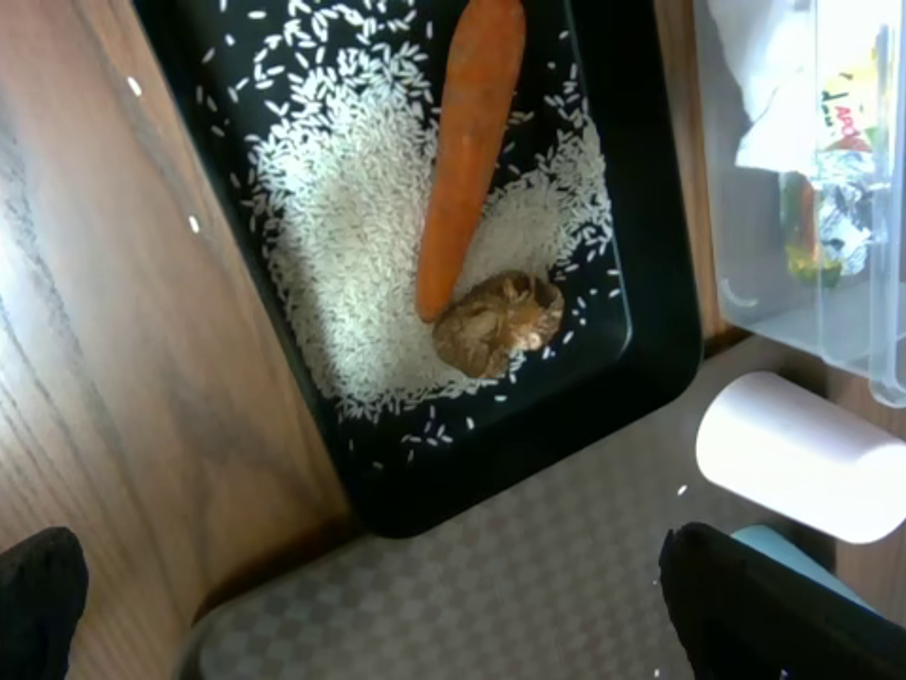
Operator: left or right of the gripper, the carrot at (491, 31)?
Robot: right
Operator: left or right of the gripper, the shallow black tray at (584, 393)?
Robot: right
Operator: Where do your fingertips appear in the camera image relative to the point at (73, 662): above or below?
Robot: above
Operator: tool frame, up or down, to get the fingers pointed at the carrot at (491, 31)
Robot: up
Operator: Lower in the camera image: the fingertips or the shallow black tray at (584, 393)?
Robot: the fingertips
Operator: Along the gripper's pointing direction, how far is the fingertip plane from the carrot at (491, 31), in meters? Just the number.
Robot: 0.192
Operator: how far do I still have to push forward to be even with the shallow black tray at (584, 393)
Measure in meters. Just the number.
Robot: 0.210
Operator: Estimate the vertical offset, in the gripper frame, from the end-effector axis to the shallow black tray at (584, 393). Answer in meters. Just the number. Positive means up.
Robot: -0.096
